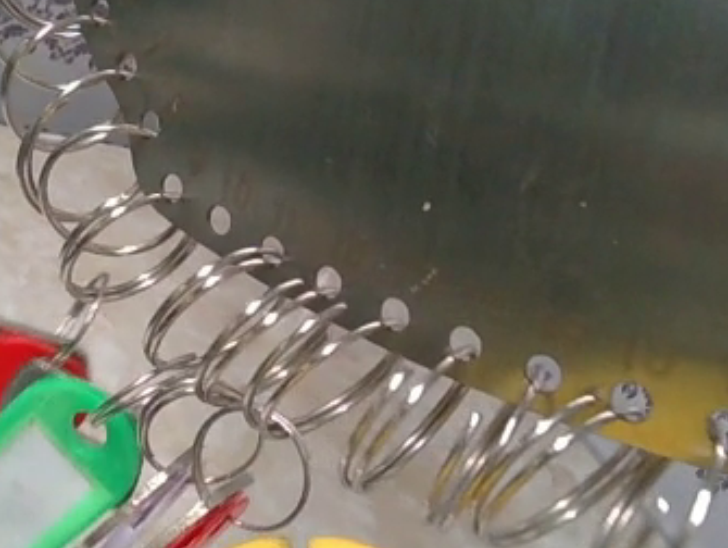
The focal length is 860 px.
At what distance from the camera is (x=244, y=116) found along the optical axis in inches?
4.62

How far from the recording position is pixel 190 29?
11.9cm

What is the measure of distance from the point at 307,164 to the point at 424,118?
1.8 cm

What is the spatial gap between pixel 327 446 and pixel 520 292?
439 millimetres

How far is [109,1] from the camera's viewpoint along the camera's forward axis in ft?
0.412

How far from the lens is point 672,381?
3.69 inches

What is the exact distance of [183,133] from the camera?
0.405 feet

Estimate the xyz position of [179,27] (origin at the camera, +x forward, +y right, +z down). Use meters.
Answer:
(0.120, -0.026, -0.035)

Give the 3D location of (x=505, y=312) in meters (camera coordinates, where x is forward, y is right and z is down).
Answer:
(0.103, 0.017, 0.004)

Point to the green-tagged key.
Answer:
[27,490]

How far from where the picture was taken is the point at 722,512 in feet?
2.112

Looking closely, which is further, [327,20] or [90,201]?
[90,201]

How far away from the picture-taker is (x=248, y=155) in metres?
0.118

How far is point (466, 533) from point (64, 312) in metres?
0.277

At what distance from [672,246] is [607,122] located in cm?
1.5

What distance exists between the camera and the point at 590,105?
9.4 cm

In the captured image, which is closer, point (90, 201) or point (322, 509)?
point (322, 509)
